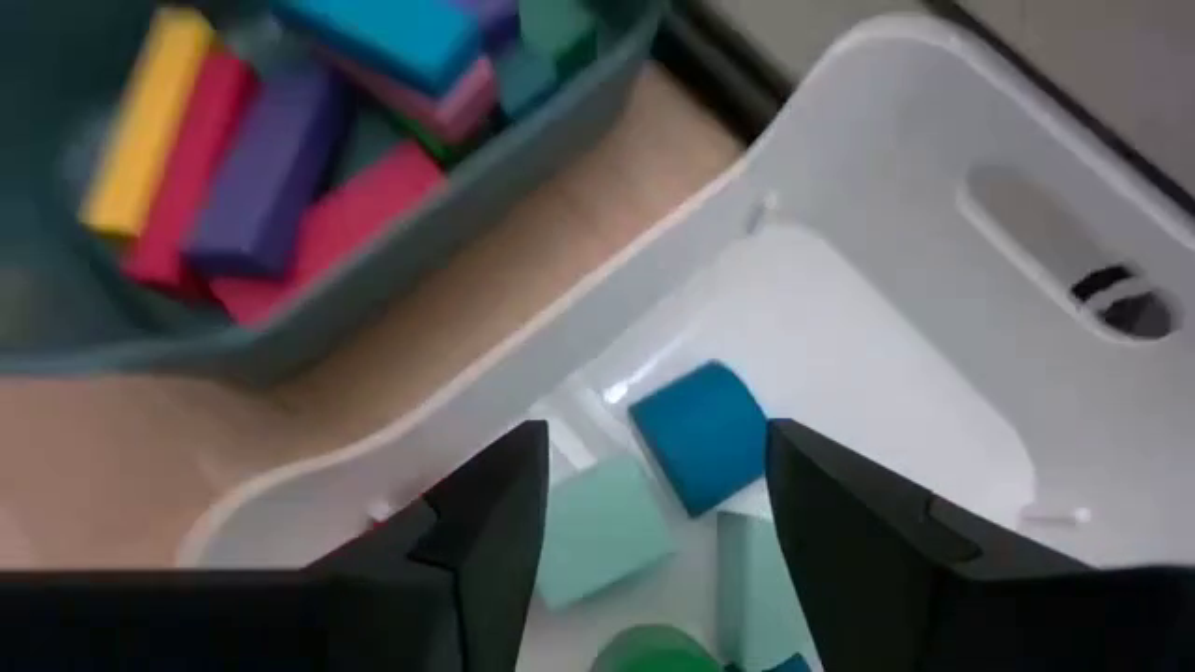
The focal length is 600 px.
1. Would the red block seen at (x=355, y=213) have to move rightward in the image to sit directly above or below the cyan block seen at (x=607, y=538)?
Yes.
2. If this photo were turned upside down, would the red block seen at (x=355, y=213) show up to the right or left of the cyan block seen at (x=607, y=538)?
Right.
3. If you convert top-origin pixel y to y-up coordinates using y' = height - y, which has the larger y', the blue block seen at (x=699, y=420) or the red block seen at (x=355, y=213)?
The red block.
